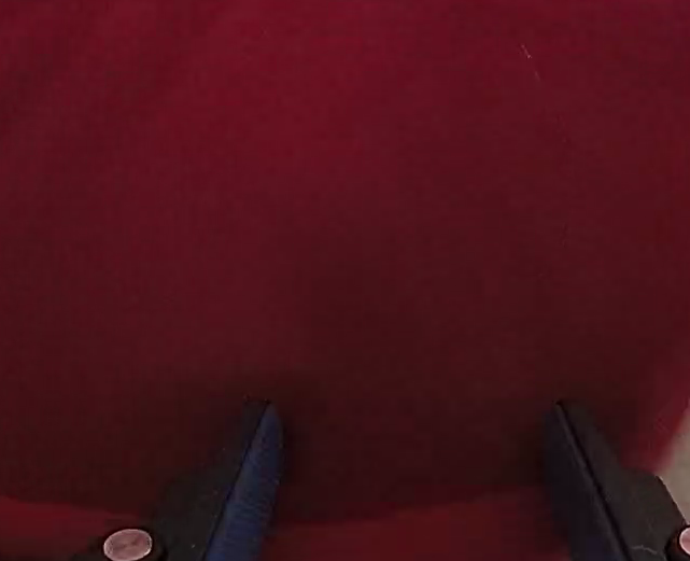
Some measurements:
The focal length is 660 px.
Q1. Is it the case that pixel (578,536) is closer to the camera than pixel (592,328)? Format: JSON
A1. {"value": true}

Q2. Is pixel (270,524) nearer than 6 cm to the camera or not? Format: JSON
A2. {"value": false}

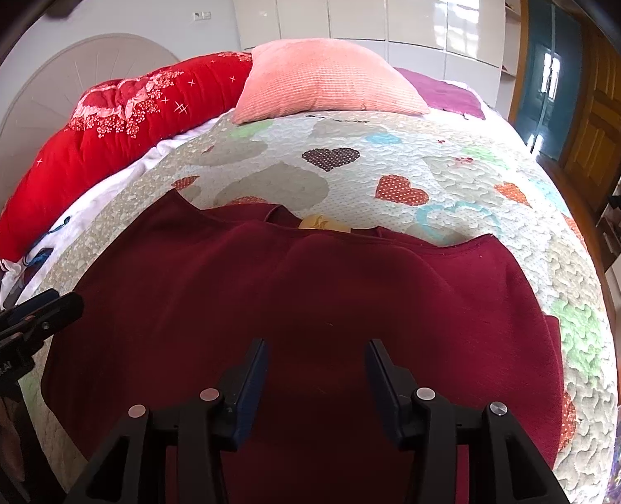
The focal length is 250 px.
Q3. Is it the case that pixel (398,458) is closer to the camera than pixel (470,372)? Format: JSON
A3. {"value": true}

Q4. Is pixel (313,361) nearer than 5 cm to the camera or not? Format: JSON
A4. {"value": false}

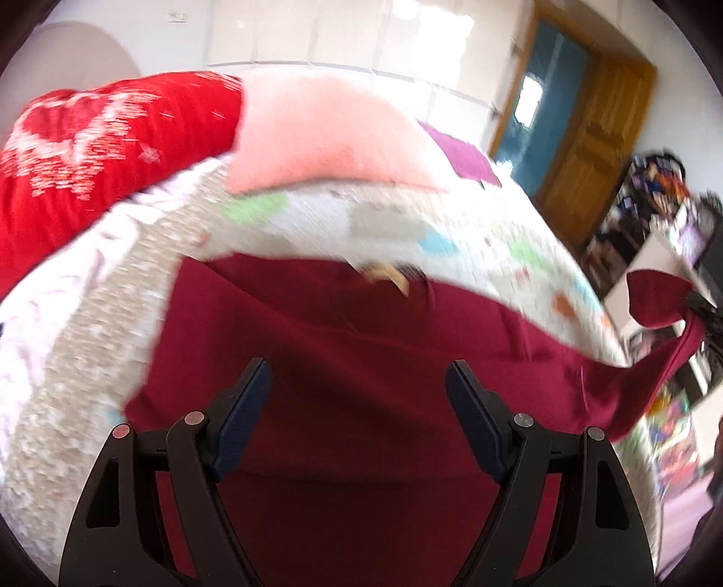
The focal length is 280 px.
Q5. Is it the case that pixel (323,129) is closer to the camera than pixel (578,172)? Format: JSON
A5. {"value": true}

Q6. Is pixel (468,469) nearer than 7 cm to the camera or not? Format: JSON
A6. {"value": false}

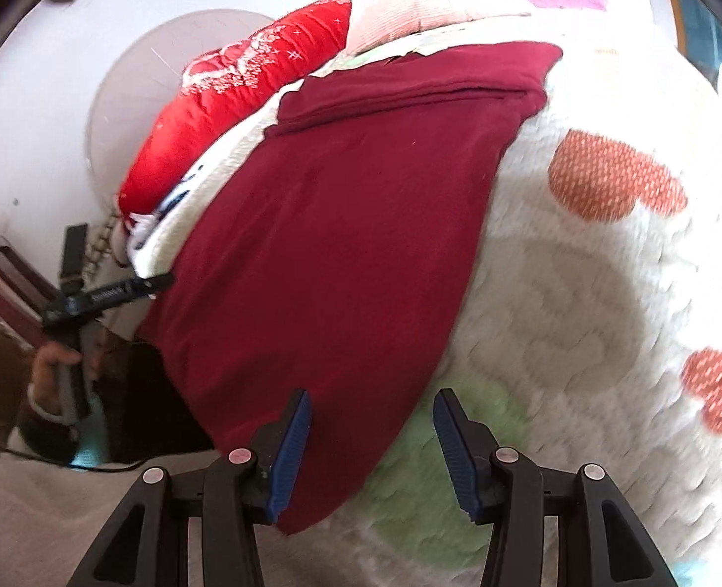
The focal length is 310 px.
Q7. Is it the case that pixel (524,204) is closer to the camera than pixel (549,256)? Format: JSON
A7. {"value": false}

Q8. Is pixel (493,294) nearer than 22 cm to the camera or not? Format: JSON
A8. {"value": true}

